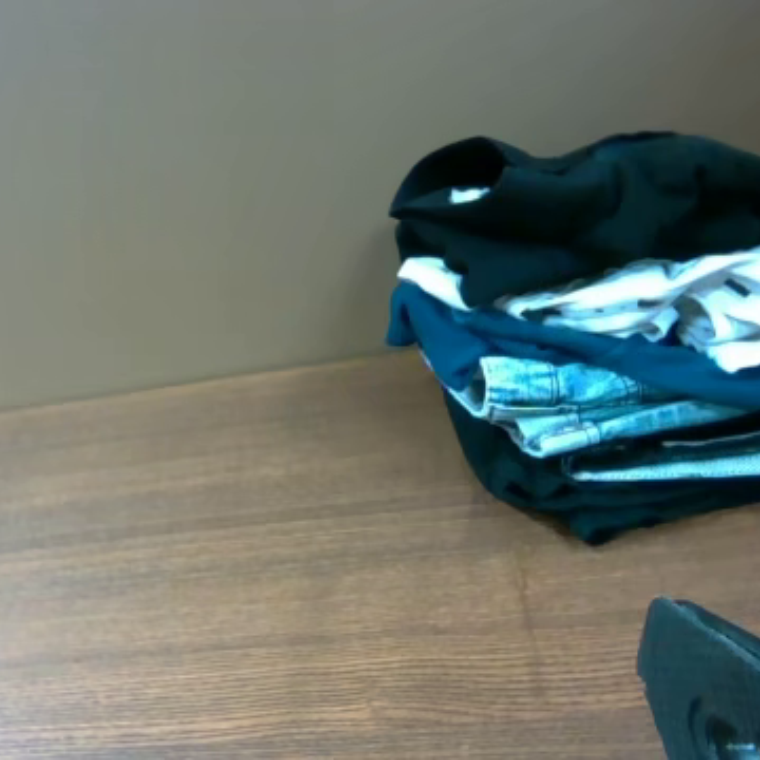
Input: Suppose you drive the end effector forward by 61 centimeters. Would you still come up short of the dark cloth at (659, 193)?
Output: No.
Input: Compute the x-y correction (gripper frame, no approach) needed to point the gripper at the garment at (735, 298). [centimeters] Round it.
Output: Right 22 centimeters, then down 4 centimeters.
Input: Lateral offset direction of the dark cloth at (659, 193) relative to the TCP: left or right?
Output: Right.
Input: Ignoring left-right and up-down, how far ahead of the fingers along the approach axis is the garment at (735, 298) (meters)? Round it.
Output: 0.28 meters.
